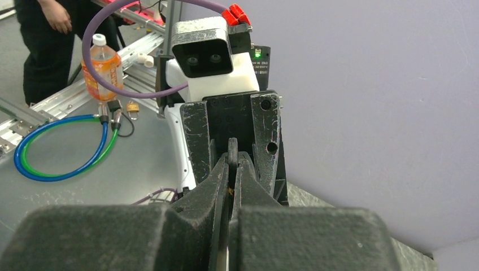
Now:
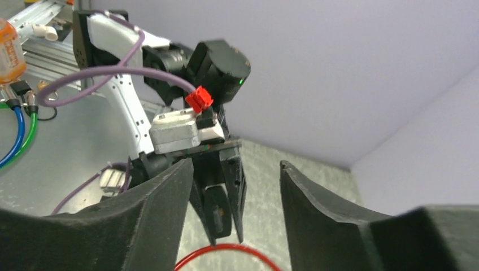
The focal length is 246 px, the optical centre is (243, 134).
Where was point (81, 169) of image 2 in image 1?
[137, 188]
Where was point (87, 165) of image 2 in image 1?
[143, 185]
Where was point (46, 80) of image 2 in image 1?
[134, 101]
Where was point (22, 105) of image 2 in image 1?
[110, 121]
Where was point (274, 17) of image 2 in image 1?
[353, 68]
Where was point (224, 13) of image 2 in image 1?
[298, 59]
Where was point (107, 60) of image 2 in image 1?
[174, 97]
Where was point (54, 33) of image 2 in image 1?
[151, 61]
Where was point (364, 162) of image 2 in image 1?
[455, 251]
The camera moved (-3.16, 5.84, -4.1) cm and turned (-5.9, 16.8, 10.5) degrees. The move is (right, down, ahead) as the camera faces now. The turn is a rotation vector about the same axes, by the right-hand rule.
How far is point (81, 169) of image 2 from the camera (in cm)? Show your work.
In image 1: (137, 188)
Lens distortion: small
Without the rotation = (137, 188) rotated by (5.9, -16.8, -10.5) degrees = (53, 198)
Shift in y = 198 - 169 = 29 px
Pixels from centre = 198 - 134 = 64 px
Depth = (focal length * move down - pixels from centre * move ahead) / shift = (246 * 5.84 - 64 * (-4.1)) / 29 = (1436.64 - (-262.4)) / 29 = 1699.04 / 29 = 58.6 cm
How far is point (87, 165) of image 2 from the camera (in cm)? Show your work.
In image 1: (143, 185)
Lens distortion: small
Without the rotation = (143, 185) rotated by (5.9, -16.8, -10.5) degrees = (60, 193)
Shift in y = 193 - 165 = 28 px
Pixels from centre = 193 - 134 = 59 px
Depth = (focal length * move down - pixels from centre * move ahead) / shift = (246 * 5.84 - 59 * (-4.1)) / 28 = (1436.64 - (-241.9)) / 28 = 1678.54 / 28 = 59.9 cm
